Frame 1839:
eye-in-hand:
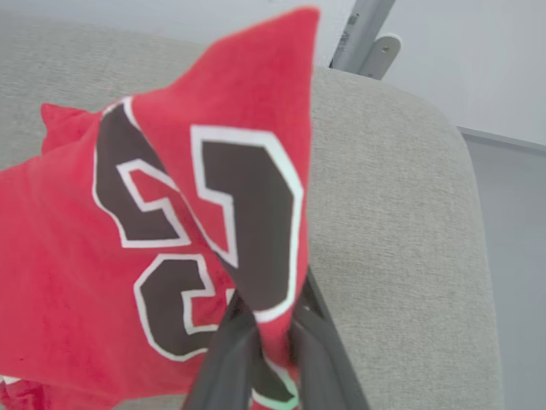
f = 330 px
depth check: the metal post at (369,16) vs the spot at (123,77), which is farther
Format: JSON {"answer": "metal post at (369,16)"}
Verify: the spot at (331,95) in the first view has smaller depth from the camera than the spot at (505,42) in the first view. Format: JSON {"answer": true}
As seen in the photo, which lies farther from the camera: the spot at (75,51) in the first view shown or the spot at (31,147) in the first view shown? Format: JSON {"answer": "spot at (75,51) in the first view shown"}
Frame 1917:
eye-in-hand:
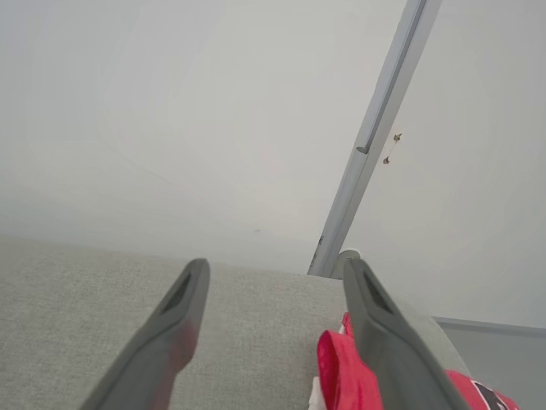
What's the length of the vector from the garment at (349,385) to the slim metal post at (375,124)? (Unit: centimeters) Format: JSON {"answer_cm": 37}
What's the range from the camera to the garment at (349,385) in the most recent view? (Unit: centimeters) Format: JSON {"answer_cm": 23}
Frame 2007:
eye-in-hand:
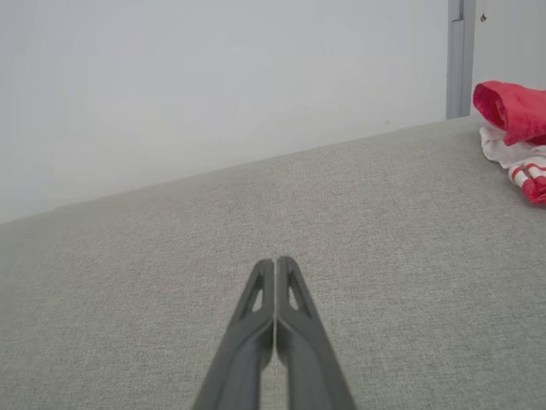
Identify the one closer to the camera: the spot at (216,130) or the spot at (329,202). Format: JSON {"answer": "spot at (329,202)"}
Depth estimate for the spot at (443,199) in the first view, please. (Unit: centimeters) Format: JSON {"answer_cm": 31}
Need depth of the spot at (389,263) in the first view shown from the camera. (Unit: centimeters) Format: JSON {"answer_cm": 27}
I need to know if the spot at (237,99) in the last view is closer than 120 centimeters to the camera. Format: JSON {"answer": true}
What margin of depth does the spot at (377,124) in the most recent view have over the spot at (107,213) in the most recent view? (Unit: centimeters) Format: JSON {"answer_cm": 20}
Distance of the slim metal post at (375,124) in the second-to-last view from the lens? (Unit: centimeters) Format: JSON {"answer_cm": 49}
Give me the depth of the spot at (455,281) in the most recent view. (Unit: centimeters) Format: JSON {"answer_cm": 21}
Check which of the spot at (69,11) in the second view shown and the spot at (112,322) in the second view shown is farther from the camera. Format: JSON {"answer": "spot at (69,11) in the second view shown"}
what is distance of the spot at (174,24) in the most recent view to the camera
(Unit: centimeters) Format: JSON {"answer_cm": 54}
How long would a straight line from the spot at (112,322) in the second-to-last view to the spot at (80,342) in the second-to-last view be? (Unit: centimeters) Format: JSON {"answer_cm": 3}
